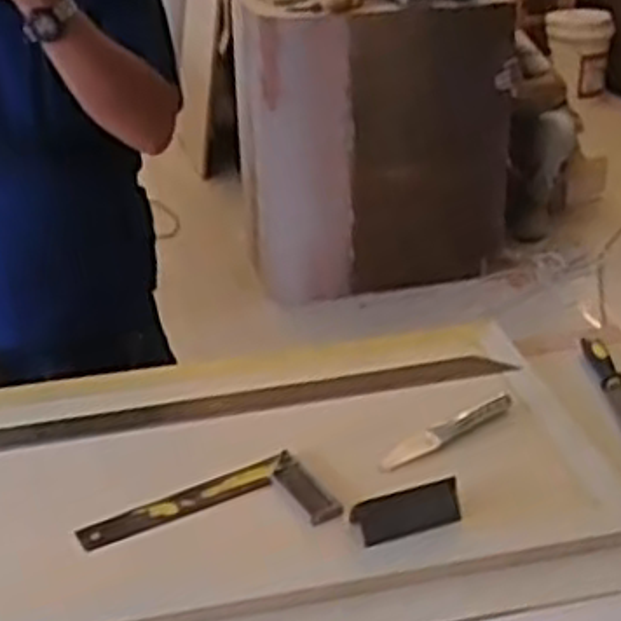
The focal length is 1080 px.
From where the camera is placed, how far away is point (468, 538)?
114.1 cm

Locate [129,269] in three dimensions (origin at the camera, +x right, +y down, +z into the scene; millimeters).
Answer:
(-272, -61, 1639)

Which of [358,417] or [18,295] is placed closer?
[358,417]

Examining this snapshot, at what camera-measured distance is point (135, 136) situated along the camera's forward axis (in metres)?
1.49

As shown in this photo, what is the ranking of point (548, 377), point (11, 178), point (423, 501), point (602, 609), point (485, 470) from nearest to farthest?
point (602, 609), point (423, 501), point (485, 470), point (548, 377), point (11, 178)

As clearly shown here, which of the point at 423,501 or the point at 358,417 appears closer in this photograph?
the point at 423,501

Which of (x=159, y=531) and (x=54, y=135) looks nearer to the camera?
(x=159, y=531)

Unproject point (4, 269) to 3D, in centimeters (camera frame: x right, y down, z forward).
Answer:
(-43.8, -5.8, 156.2)

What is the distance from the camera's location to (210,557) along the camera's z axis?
1171 mm

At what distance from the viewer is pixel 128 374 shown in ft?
5.26

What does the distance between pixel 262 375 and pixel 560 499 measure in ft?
1.61

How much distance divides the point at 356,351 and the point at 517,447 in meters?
0.33

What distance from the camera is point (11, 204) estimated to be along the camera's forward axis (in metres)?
1.53

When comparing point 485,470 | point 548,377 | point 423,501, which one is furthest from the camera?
point 548,377

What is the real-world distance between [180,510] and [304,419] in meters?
0.20

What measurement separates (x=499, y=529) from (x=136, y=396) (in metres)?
0.57

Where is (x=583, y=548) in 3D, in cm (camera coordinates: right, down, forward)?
(28.7, 25.1, 111.7)

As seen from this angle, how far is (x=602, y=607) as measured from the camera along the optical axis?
0.94 metres

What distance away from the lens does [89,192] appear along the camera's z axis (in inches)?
61.77

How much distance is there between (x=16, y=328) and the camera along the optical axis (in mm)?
1594

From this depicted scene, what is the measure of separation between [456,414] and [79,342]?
24.01 inches

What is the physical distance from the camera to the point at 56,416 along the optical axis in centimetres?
146.3

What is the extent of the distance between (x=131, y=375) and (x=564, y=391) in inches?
24.86
